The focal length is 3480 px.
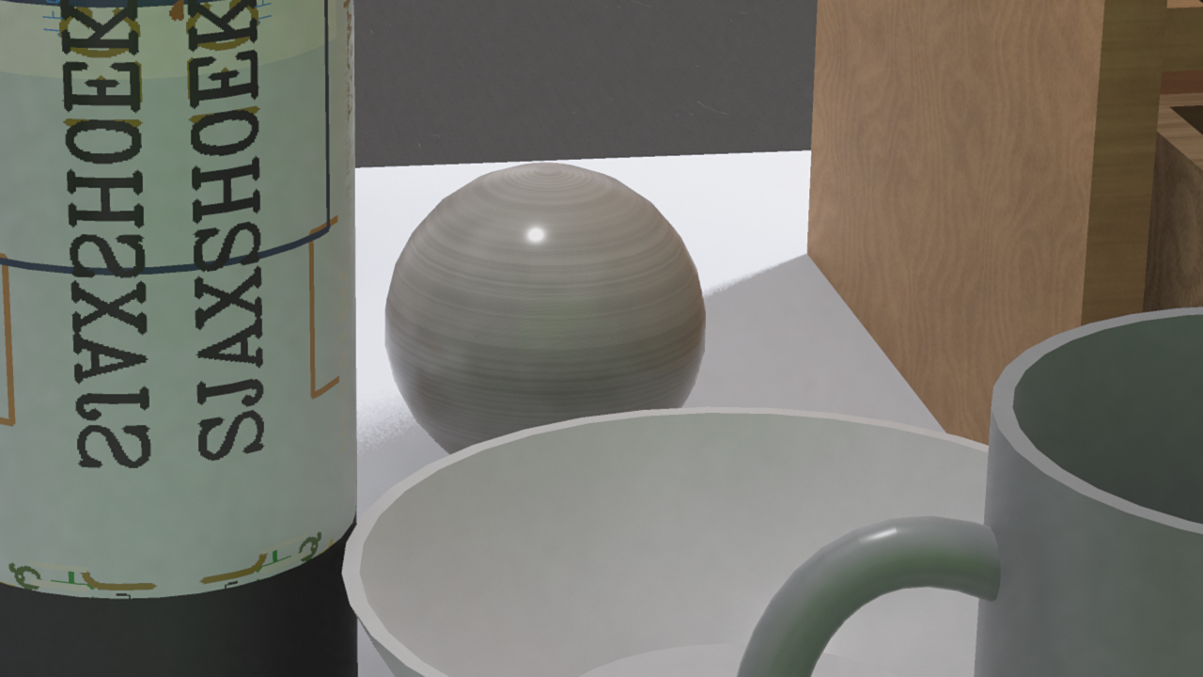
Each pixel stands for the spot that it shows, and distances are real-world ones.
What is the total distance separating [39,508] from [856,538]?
0.519 feet

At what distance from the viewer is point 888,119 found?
787mm

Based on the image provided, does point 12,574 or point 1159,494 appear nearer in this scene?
point 1159,494

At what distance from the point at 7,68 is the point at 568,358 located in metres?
0.171

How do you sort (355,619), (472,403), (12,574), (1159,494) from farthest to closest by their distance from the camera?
(472,403) → (355,619) → (12,574) → (1159,494)

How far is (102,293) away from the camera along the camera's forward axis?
560mm

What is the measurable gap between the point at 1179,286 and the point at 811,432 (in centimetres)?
7.7

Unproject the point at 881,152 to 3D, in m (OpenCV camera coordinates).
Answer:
(0.064, -0.042, 0.794)

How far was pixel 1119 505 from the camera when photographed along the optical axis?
457mm

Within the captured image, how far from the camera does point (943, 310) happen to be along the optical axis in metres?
0.754

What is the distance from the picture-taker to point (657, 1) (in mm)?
3659

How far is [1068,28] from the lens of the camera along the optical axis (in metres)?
0.665

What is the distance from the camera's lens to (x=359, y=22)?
11.693 ft

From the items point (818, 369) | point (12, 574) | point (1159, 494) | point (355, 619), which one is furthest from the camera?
point (818, 369)

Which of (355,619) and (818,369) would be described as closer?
(355,619)

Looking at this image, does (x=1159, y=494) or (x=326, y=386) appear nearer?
(x=1159, y=494)

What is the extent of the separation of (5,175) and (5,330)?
0.088 feet

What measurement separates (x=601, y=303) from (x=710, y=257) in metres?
0.172

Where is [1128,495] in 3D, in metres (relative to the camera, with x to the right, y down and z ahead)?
(0.081, 0.024, 0.532)

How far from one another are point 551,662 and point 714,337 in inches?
7.40

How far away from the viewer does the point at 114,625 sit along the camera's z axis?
582 millimetres

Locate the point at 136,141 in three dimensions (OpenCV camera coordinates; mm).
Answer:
(-74, -31, 551)

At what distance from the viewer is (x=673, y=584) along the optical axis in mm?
654
